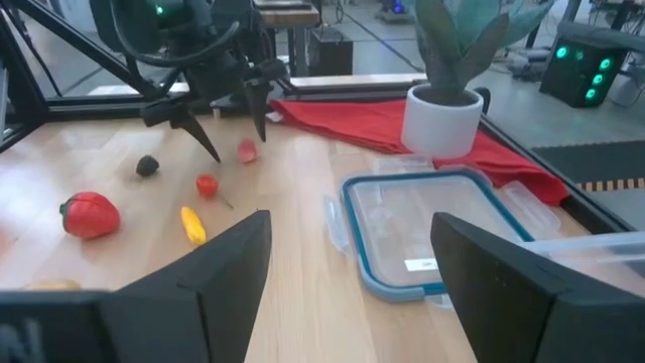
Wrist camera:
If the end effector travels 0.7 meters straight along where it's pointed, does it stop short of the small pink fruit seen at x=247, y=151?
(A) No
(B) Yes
A
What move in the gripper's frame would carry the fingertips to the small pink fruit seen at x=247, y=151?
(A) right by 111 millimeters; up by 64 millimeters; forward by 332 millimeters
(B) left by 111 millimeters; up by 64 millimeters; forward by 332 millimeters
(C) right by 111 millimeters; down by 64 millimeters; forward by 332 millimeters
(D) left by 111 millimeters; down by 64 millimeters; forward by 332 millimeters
D
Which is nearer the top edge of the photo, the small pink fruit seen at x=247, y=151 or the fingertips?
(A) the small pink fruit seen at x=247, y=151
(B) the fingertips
A
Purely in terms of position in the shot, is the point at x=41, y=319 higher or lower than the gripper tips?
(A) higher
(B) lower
B
